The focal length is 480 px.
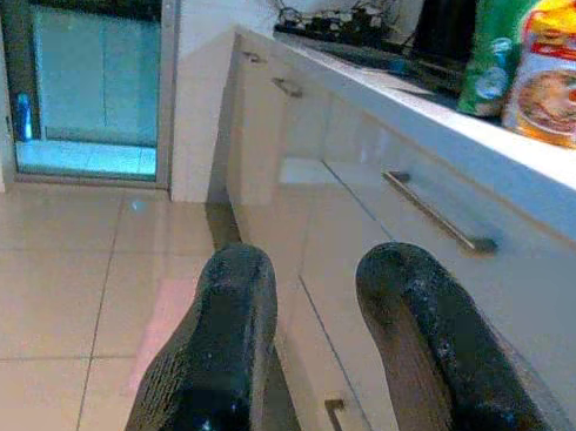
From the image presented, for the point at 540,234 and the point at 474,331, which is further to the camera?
the point at 540,234

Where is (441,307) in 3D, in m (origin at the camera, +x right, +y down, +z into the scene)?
(0.024, 0.014, 0.075)

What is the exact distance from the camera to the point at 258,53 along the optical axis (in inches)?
54.76

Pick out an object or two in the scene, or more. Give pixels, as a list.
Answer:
- glass door (100, 86)

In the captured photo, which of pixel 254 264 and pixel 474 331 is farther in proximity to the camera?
pixel 254 264

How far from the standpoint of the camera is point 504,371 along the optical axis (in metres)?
0.06

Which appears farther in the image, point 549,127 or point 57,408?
point 57,408

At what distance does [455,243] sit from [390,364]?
41.9 centimetres

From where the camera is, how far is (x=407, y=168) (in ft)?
1.91

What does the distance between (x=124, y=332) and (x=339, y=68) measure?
81.5cm

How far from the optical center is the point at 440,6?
833 millimetres

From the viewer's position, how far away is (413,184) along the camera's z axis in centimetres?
56.8

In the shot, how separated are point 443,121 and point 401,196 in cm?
11.0

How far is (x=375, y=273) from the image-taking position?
9.7 cm

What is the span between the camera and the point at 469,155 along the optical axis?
45.5 cm

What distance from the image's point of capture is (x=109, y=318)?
121.7cm

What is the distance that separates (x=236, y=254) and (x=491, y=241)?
1.268 ft

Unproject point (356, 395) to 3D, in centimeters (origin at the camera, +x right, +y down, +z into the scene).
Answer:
(10.1, 26.5, 69.1)
